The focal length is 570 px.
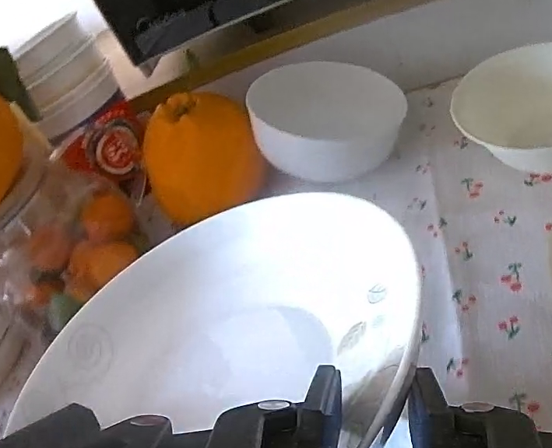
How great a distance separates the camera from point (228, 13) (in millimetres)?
395

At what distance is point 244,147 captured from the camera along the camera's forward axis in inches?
16.10

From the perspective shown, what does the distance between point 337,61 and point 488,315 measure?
10.24 inches

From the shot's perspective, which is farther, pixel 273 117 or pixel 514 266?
pixel 273 117

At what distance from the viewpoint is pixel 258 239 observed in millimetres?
205

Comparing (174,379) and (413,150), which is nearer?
(174,379)

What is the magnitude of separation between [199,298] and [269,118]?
0.672ft

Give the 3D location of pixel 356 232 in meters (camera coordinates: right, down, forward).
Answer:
(0.025, 0.003, 0.181)

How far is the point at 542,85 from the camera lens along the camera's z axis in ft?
1.165

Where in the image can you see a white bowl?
(327,129)

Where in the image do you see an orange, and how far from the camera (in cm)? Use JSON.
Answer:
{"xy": [201, 156], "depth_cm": 39.8}

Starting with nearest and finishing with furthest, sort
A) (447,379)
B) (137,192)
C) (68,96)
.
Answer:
(447,379) → (68,96) → (137,192)

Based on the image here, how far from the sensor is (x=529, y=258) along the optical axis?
0.294 m

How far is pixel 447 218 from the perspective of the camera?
342mm

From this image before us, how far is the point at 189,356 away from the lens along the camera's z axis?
0.204m

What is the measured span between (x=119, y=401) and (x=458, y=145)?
28.4cm

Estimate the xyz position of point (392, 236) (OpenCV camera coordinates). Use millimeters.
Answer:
(34, 4, 169)

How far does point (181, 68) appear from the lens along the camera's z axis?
0.497 meters

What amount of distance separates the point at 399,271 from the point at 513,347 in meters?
0.137
